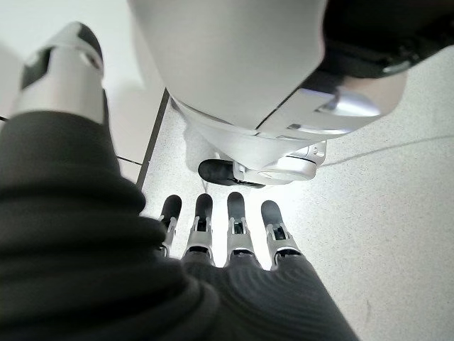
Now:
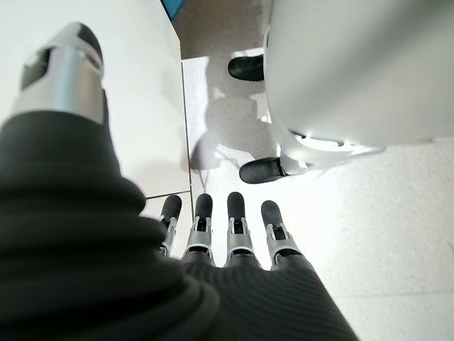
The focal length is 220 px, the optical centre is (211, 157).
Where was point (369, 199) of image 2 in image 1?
[307, 232]
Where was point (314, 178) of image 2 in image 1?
[265, 195]
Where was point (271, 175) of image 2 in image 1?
[226, 177]
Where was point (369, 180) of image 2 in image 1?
[314, 214]
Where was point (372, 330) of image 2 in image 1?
out of view
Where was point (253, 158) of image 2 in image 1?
[216, 157]
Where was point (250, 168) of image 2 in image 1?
[209, 166]
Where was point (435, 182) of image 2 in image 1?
[373, 238]
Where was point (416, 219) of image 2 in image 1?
[344, 265]
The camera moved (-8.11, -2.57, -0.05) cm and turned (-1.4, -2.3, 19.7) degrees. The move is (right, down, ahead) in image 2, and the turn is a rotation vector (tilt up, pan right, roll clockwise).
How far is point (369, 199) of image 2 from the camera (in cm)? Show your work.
In image 1: (307, 232)
Lens distortion: too large to triangulate
Depth: about 58.6 cm
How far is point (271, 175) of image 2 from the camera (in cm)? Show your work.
In image 1: (226, 177)
Lens distortion: small
Without the rotation = (226, 177) rotated by (1.4, 2.3, -19.7) degrees = (240, 164)
Shift in x = 240 - 271 = -31 px
Pixels from centre = 240 - 211 = 29 px
Depth = (focal length * move right - pixels from centre * move ahead) / shift = (220 * (-8.11) - 29 * (-0.05)) / (-31) = (-1784.2 - (-1.45)) / (-31) = -1782.75 / (-31) = 57.5 cm
